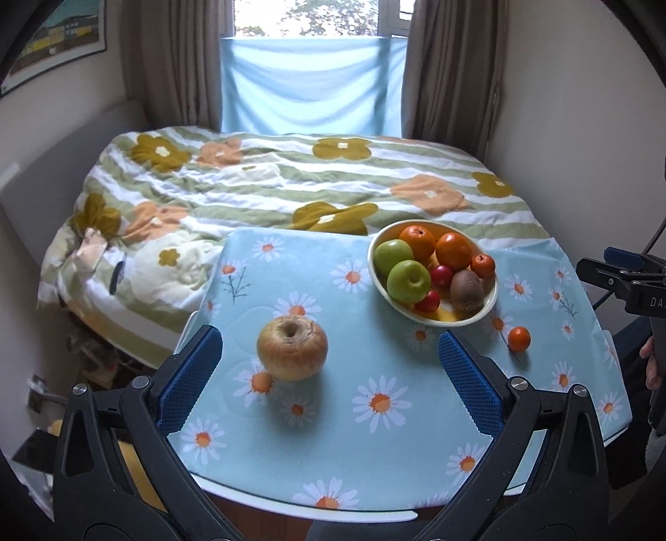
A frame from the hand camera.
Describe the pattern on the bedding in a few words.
Green and white stripes with large flowers
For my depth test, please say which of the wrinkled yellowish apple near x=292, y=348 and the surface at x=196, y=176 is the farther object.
the surface at x=196, y=176
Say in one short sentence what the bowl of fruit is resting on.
The bowl of fruit is on a table covered with a light blue floral cloth.
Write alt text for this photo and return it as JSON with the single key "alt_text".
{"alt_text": "A robot gripper's view of a table with a bowl of fruit and a wrinkled apple, with a bed and a window behind it."}
